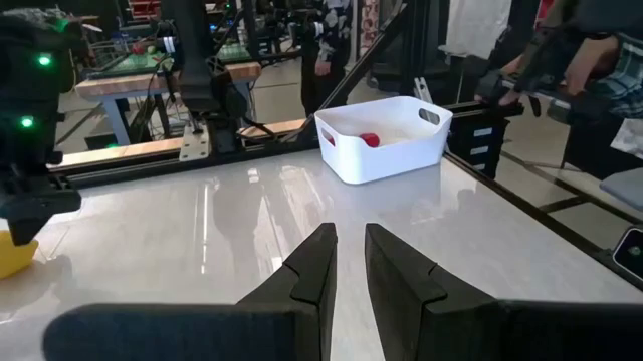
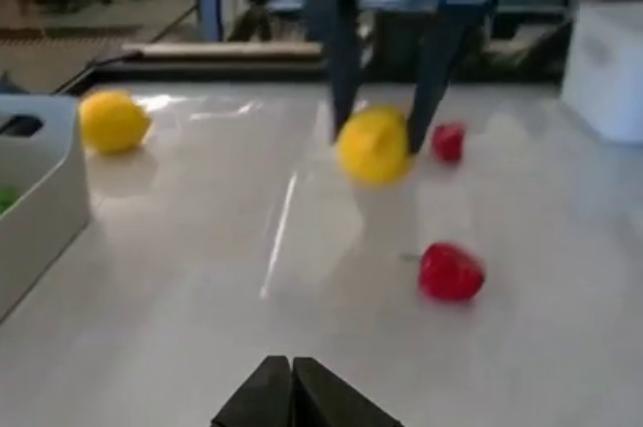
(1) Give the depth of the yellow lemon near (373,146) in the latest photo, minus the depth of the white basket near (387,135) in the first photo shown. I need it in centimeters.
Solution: -31.2cm
